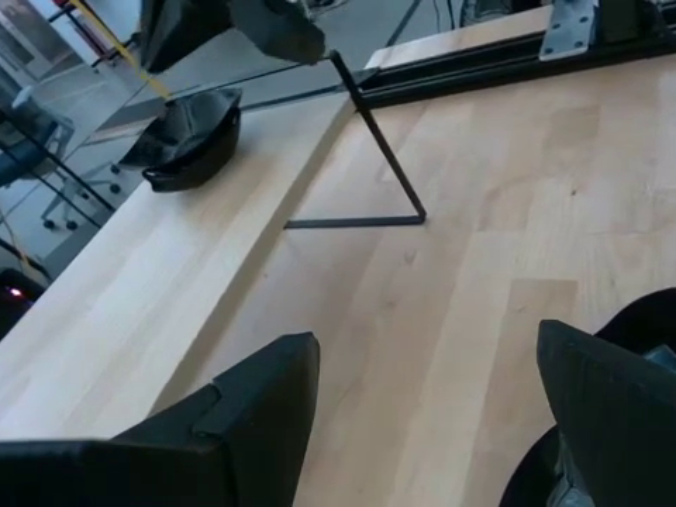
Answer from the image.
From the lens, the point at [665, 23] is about 41.3 centimeters away.
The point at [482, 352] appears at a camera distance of 31.6 centimeters.
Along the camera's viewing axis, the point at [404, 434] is 30.6 centimeters out.
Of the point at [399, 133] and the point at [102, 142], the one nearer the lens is the point at [399, 133].
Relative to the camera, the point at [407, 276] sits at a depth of 39.9 centimeters.
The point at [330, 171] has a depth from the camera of 58.1 centimeters.
